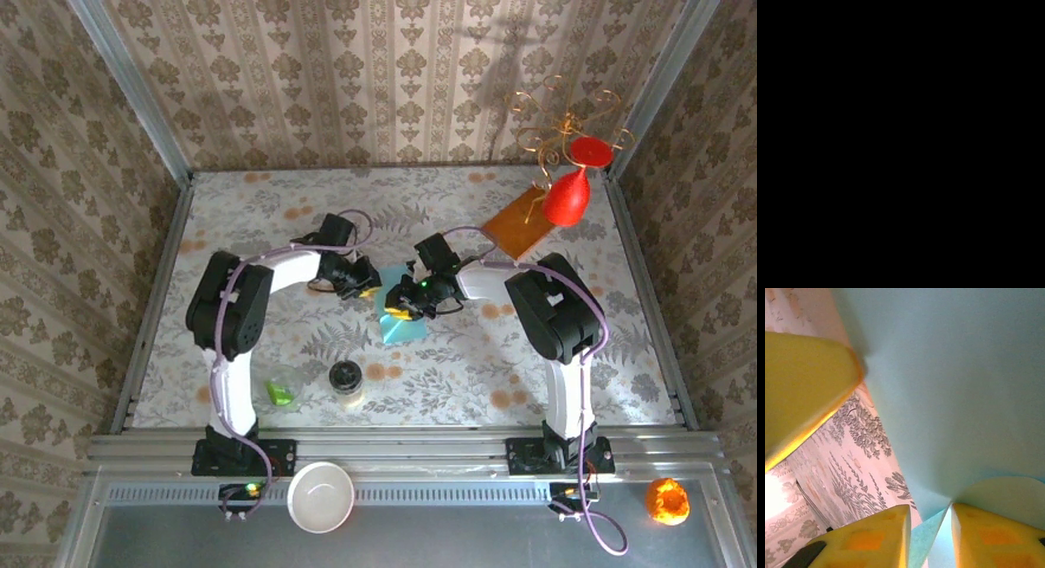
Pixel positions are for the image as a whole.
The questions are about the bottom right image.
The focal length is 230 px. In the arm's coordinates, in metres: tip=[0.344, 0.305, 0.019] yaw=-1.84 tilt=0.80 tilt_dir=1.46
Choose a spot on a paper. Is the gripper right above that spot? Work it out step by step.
Paper: pixel (992, 375)
Where the gripper would land: (944, 504)
Error right in the picture: about 0.015 m
Error up in the picture: about 0.061 m
Picture right, in the arm's axes = (cos(yaw), sin(yaw)) = (cos(-1.84), sin(-1.84)) = (-0.266, -0.964)
Picture up, in the arm's axes = (-sin(yaw), cos(yaw)) = (0.964, -0.266)
Move = error right * picture right + error up * picture up = 0.015 * (-0.266, -0.964) + 0.061 * (0.964, -0.266) = (0.055, -0.031) m
Target = tip + move = (0.344, 0.305) + (0.055, -0.031) = (0.399, 0.274) m
Length of the move = sqrt(0.055^2 + (-0.031)^2) = 0.063 m
Lined up (within 0.02 m)? 0.063 >= 0.02, so no
